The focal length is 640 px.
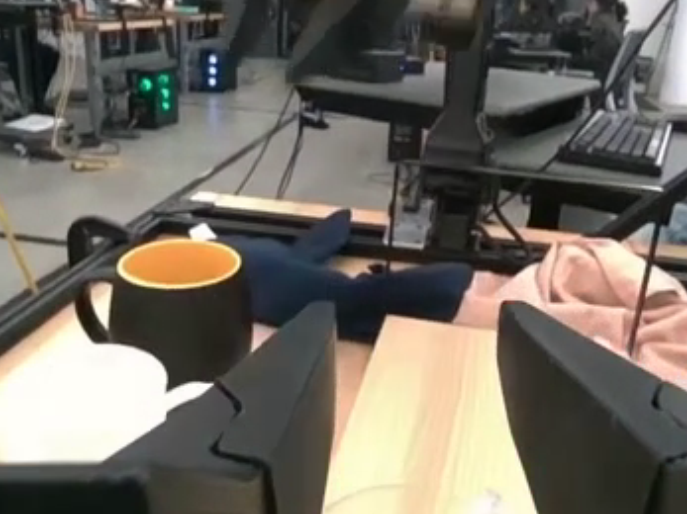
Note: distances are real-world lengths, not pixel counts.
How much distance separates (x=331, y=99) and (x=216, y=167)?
10.422ft

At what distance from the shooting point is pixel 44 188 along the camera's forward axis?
377.3 centimetres

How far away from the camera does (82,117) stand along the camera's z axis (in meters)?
4.578

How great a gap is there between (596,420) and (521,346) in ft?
0.073

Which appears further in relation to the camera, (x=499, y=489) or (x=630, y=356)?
(x=630, y=356)

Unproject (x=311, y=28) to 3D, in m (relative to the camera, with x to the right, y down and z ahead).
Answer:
(-0.016, -0.113, 0.311)

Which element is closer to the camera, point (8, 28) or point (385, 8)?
point (385, 8)

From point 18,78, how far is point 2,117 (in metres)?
0.297

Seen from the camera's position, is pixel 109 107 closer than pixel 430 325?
No

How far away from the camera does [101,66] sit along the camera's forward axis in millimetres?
4738

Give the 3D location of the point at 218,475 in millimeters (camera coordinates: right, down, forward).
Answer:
(-9, 16, 48)

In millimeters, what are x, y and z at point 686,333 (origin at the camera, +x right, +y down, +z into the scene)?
(330, 73, 610)

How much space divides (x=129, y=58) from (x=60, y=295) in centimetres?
476.5

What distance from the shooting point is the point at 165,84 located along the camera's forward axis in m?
5.146

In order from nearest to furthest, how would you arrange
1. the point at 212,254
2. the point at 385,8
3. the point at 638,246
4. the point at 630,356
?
the point at 385,8 < the point at 212,254 < the point at 630,356 < the point at 638,246

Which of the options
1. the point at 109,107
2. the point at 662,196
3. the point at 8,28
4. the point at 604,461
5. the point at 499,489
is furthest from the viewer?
the point at 109,107

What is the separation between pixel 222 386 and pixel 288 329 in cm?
2.2

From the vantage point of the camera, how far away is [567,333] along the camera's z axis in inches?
3.62

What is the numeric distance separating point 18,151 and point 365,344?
14.761 ft

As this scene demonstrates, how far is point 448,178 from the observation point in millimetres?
750

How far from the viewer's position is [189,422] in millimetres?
67

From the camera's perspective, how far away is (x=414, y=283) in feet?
1.996

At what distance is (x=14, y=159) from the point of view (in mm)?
4284
